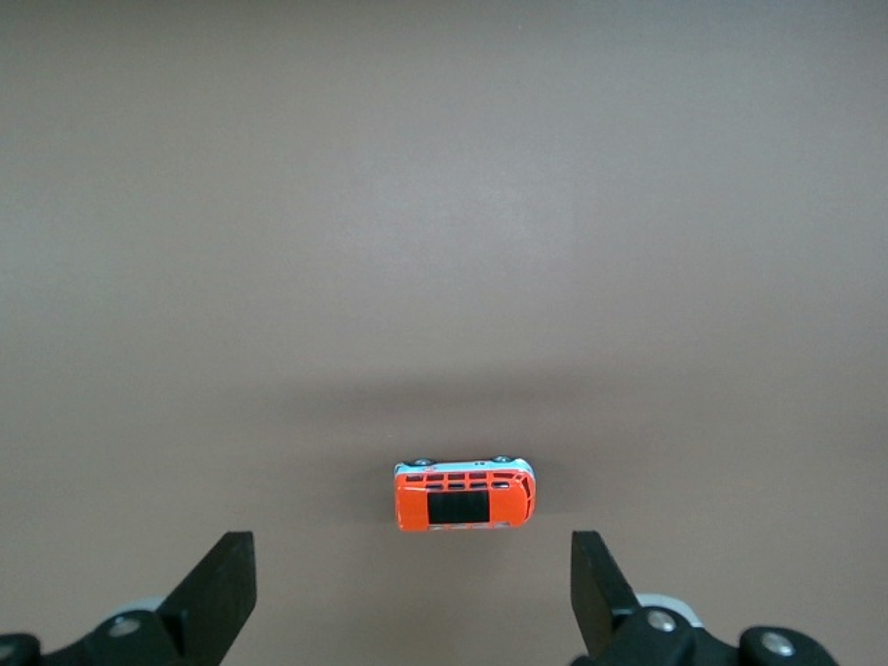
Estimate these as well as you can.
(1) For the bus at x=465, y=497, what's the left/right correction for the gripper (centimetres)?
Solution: right by 2.4 cm
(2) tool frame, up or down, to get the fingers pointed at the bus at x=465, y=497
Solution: down
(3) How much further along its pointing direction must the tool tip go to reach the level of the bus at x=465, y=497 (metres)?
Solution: approximately 0.264 m
